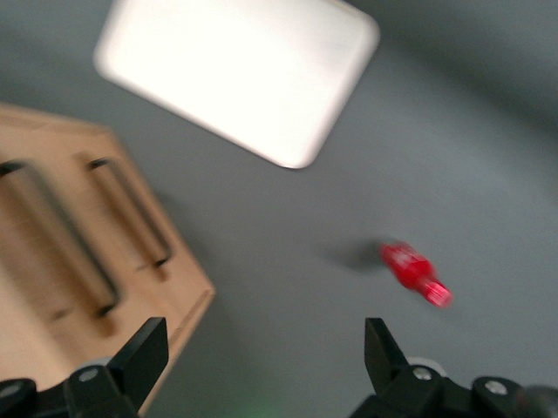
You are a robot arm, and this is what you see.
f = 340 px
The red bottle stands 15.3 centimetres high.
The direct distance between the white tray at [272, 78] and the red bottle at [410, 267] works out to 36.8 centimetres.
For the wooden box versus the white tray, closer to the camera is the wooden box.
